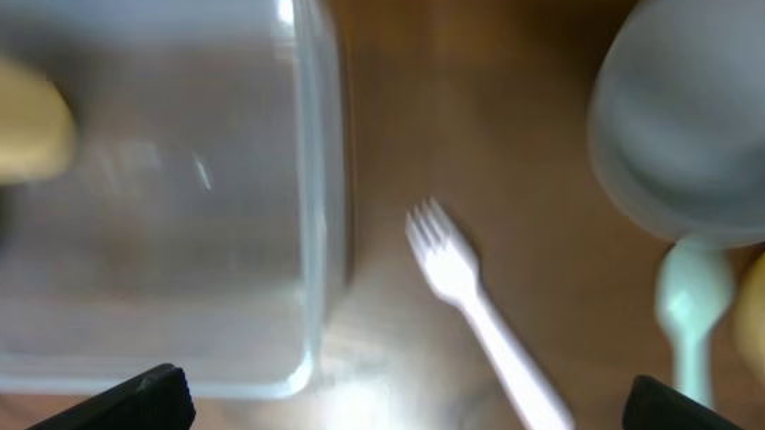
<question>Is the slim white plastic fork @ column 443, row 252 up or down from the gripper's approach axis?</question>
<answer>It's down in the gripper's frame.</answer>
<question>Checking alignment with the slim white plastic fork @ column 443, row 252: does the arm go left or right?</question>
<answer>Right!</answer>
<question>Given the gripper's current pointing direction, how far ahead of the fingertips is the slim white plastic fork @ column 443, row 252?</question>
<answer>About 16.5 cm along the axis.</answer>
